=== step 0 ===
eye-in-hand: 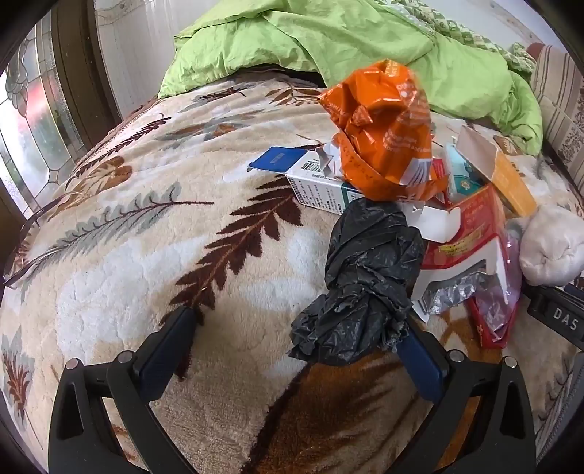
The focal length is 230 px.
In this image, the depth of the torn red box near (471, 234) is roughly 4 inches.
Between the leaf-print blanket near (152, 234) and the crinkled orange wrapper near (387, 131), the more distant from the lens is the leaf-print blanket.
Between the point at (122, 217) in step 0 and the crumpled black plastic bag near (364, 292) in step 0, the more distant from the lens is the point at (122, 217) in step 0.
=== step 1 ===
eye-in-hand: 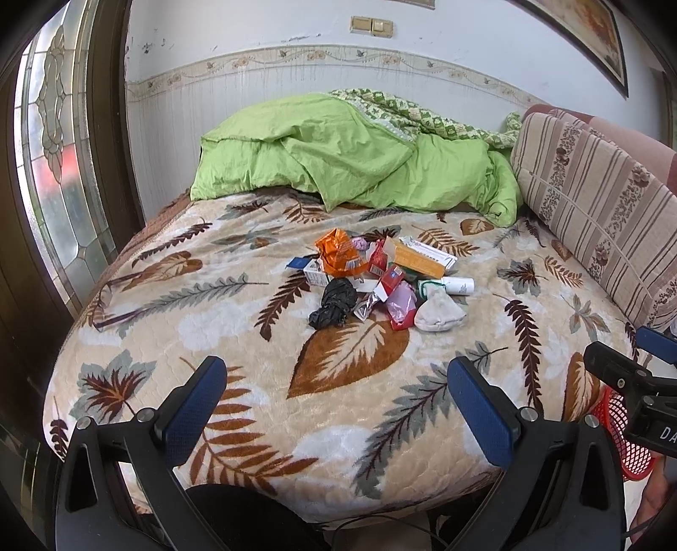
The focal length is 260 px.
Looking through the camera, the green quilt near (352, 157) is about 26 inches away.
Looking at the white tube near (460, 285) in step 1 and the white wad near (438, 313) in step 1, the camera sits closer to the white wad.
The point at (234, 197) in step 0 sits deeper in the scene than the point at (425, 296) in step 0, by 3 inches.
